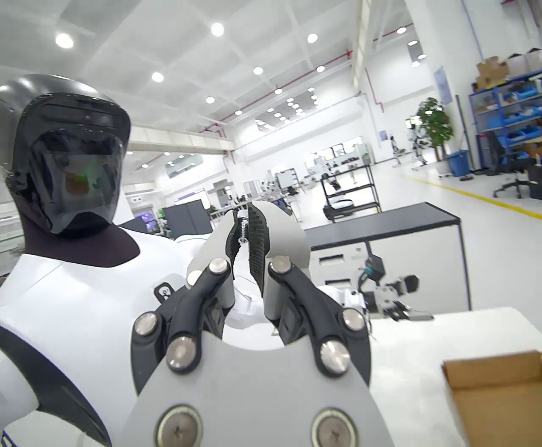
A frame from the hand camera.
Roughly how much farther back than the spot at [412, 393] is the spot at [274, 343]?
1.12 m.
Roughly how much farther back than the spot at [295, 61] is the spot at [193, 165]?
1.42 m.
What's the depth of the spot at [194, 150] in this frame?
6.68 m.
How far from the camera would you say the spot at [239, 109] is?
6.91 m.
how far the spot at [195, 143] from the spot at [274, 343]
6.41 m.
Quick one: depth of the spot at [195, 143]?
6.57 m.
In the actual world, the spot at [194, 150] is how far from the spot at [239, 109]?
2.10 m.
